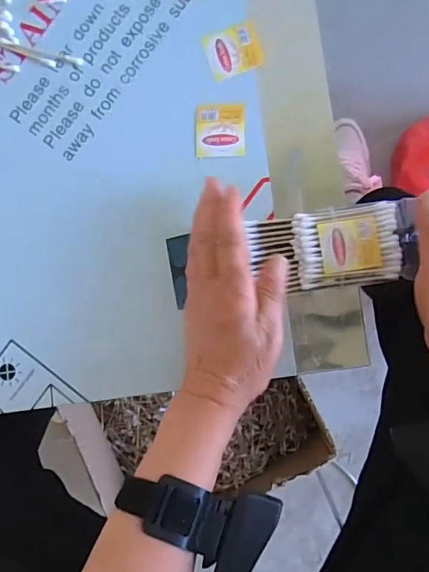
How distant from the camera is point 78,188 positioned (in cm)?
38.9

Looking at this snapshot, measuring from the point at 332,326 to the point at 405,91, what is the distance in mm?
724

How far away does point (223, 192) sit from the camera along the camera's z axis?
13.15 inches

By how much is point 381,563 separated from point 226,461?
368mm

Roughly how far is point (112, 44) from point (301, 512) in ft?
2.425

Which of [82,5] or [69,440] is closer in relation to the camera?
[82,5]

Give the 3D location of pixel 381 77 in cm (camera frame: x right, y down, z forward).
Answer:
(32.6, -40.5, 90.9)

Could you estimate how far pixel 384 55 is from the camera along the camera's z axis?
900mm

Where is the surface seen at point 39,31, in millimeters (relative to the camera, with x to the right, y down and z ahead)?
(-149, -216, 394)

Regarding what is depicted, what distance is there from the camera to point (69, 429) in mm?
688

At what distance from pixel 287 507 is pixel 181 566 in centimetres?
58.1

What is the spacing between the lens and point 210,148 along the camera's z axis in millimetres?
378

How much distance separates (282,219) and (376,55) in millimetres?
718

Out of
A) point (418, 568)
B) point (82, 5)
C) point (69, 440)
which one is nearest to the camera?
point (418, 568)

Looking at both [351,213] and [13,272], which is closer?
[351,213]

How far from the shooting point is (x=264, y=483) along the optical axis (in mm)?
696

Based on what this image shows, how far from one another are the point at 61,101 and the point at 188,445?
0.299 meters

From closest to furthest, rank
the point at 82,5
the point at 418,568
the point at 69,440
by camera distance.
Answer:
1. the point at 418,568
2. the point at 82,5
3. the point at 69,440

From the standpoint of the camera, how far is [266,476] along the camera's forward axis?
70.2cm

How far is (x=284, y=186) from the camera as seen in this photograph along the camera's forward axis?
1.218 ft

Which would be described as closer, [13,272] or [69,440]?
[13,272]

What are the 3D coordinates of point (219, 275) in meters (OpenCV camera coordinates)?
(0.003, -0.007, 0.314)

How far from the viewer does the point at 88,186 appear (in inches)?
15.31
